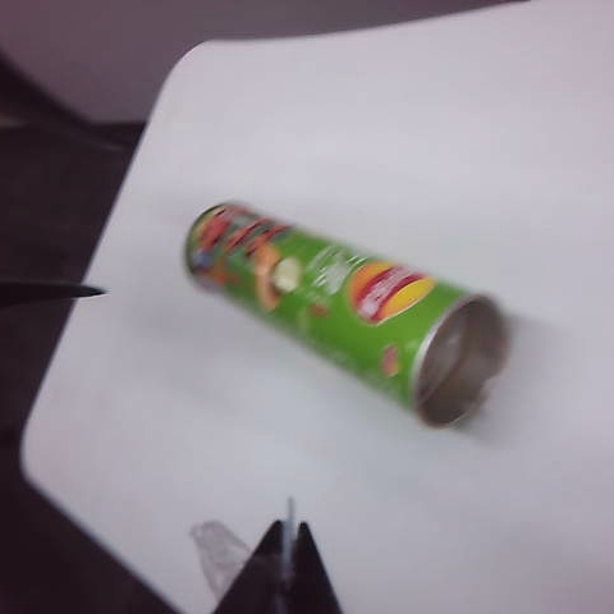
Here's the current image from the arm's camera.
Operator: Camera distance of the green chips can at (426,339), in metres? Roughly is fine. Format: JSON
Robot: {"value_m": 0.25}
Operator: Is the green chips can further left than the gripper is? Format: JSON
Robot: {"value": false}
